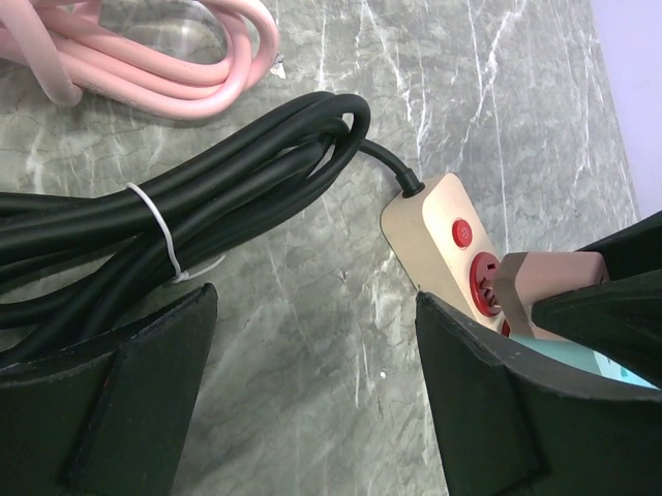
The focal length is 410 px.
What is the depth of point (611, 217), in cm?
49.6
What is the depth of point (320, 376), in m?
0.182
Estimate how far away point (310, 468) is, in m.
0.172
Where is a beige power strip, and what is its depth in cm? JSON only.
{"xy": [432, 229], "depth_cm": 20.4}
